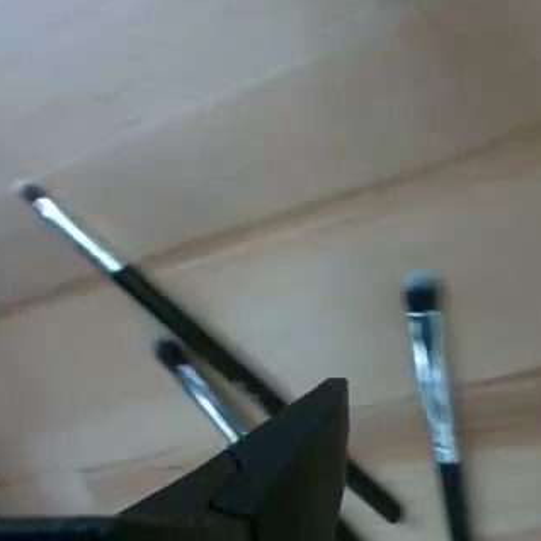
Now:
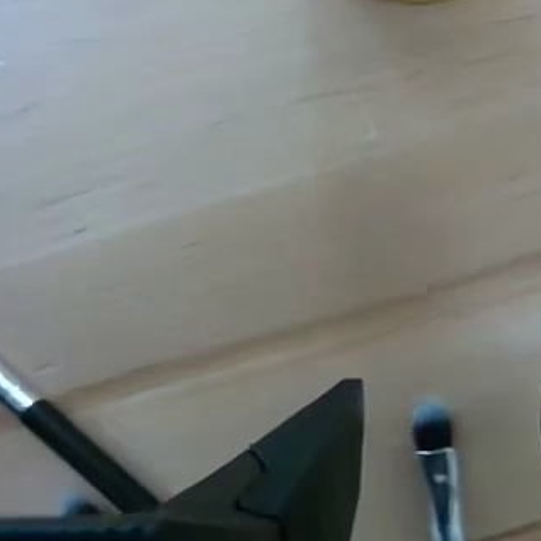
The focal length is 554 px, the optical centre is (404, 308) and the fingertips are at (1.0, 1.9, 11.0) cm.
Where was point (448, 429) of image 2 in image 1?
[436, 295]
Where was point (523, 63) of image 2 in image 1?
out of view
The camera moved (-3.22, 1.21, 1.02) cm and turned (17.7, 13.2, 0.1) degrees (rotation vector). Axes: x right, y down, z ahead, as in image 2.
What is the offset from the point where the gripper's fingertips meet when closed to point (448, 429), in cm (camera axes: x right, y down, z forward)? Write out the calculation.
In image 1: (436, 295)
Lens distortion: small
Corrected for the turn = (436, 295) rotated by (-17.7, -13.2, -0.1) degrees = (305, 472)
Disparity in x = 305 - 448 = -143 px
Pixels from centre = 305 - 404 = -99 px
Depth = (focal length * move right - pixels from centre * move ahead) / disparity = (554 * (-3.22) - (-99) * 1.02) / (-143) = (-1783.88 - (-100.98)) / (-143) = -1682.9 / (-143) = 11.8 cm
Right of the camera = (x - centre x) * depth / focal length = (448 - 404) * 11.8 / 554 = 0.9 cm
Down from the camera = (y - centre y) * depth / focal length = (429 - 308) * 11.8 / 554 = 2.6 cm
Offset = (right, down, depth) - fingertips = (0.9, 2.6, 11.8) - (1.0, 1.9, 11.0) = (-0.1, 0.7, 0.8) cm
Would the fingertips close on that exact spot? yes
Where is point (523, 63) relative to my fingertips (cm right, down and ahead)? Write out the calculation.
In image 1: out of view, so can't triangulate
Depth by eye ~ 12.4 cm
Right of the camera = (x - centre x) * depth / focal length = (523 - 404) * 12.4 / 554 = 2.7 cm
Down from the camera = (y - centre y) * depth / focal length = (63 - 308) * 12.4 / 554 = -5.5 cm
Offset = (right, down, depth) - fingertips = (2.7, -5.5, 12.4) - (1.0, 1.9, 11.0) = (1.7, -7.4, 1.4) cm
Would the fingertips close on that exact spot? no
